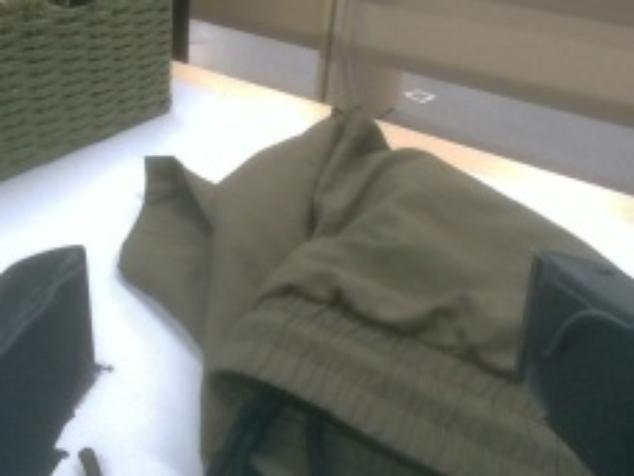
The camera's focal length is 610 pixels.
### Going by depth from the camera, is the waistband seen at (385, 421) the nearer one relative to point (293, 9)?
yes

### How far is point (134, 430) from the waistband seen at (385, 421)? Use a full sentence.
Point (134, 430) and the waistband seen at (385, 421) sit about 11.2 cm from each other.

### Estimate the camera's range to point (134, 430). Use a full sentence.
Looking through the camera, point (134, 430) is about 25.2 cm away.

